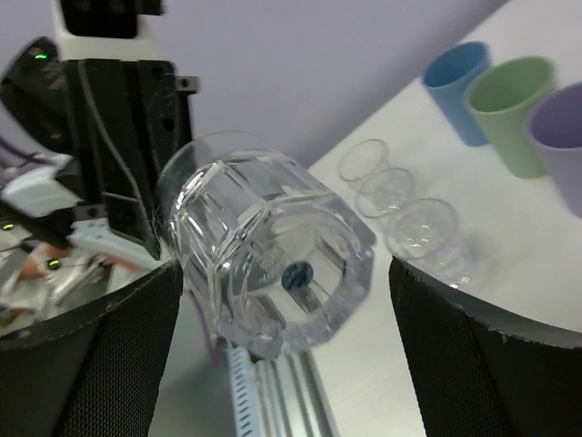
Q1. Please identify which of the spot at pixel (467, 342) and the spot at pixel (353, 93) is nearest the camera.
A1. The spot at pixel (467, 342).

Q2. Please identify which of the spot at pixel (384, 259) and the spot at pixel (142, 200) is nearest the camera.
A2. The spot at pixel (142, 200).

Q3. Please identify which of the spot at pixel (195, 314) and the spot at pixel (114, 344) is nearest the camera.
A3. The spot at pixel (114, 344).

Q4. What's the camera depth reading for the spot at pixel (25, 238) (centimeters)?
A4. 71.3 cm.

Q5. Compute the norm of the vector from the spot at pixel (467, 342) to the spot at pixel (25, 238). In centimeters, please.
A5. 85.5 cm.

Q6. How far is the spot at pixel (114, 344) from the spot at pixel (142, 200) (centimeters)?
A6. 10.7 cm.

